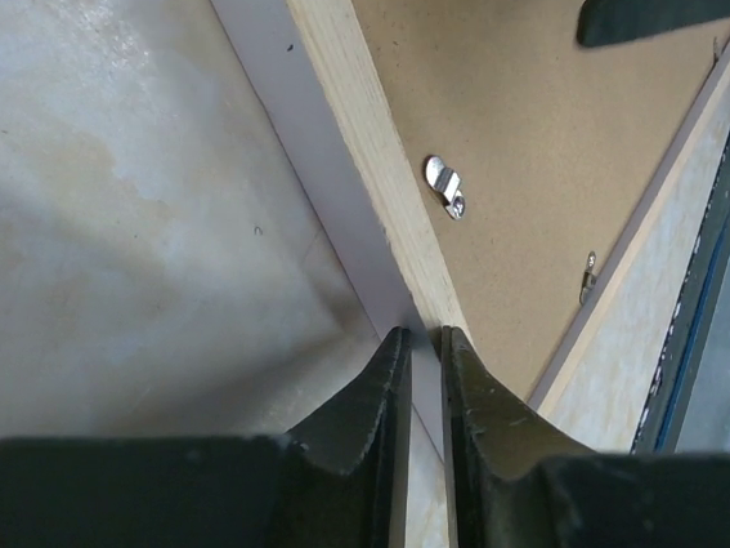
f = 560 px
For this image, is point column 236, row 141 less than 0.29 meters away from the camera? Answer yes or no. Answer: yes
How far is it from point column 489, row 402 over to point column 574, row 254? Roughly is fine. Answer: The segment joining point column 489, row 402 and point column 574, row 254 has a length of 0.16 meters.
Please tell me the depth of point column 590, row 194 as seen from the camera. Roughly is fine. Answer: The distance between the camera and point column 590, row 194 comes out to 0.25 meters.
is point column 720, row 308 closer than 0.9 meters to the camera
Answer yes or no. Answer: yes
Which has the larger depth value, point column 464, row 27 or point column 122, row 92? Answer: In terms of distance to the camera, between point column 464, row 27 and point column 122, row 92 the larger belongs to point column 464, row 27.
